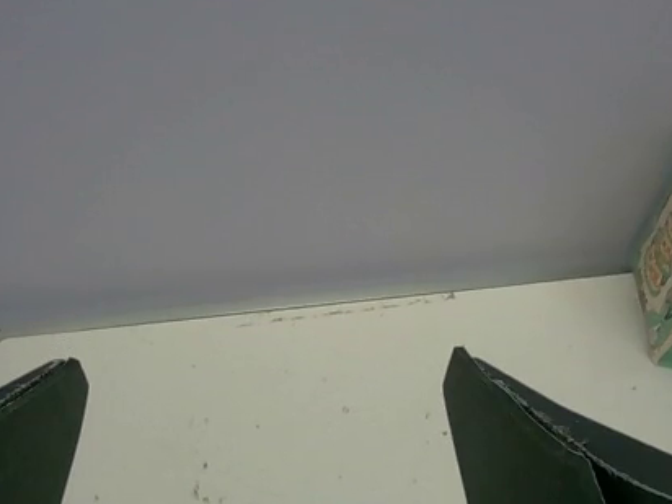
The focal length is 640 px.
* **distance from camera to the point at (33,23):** 555 mm
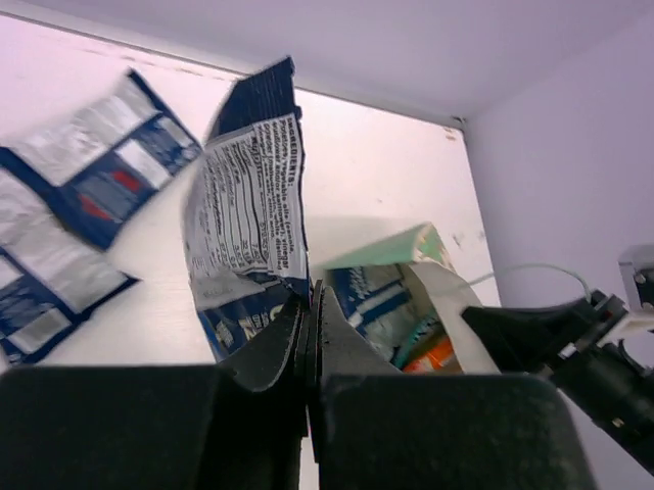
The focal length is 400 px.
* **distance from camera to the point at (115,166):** 431 mm
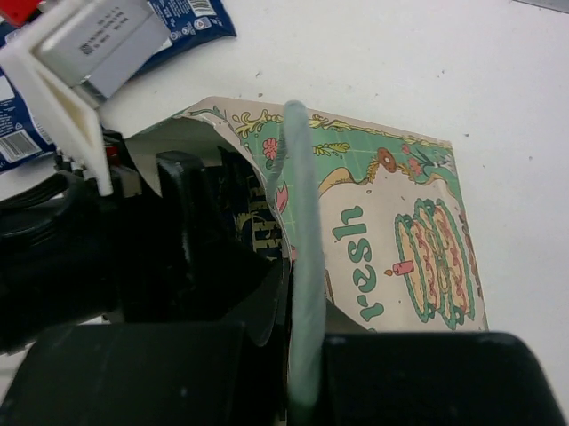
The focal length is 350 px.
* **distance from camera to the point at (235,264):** 156 mm
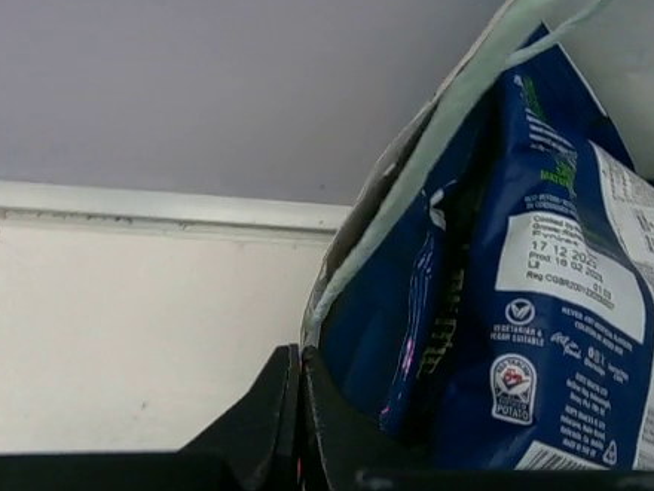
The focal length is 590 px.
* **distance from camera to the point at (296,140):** 362 mm
